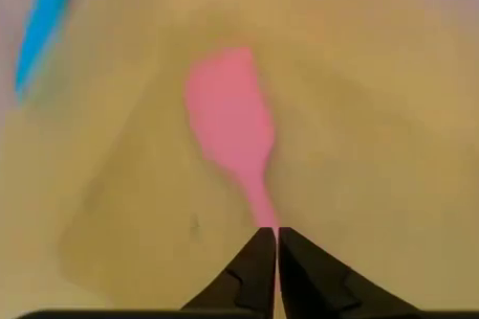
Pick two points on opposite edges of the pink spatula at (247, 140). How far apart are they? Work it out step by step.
Physical size ≈ 3.9 cm
Edges: (203, 155), (273, 133)
Size in the image = √((273 - 203)² + (155 - 133)²) = 73 px
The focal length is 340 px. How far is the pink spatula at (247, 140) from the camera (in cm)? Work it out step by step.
Depth = focal length × physical size / size in the image = 340 × 3.9 / 73 = 18.2 cm
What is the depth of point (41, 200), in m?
0.181
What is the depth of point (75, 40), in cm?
18.3
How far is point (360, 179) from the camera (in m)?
0.178
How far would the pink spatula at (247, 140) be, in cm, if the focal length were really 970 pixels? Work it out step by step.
Depth = focal length × physical size / size in the image = 970 × 3.9 / 73 = 51.8 cm
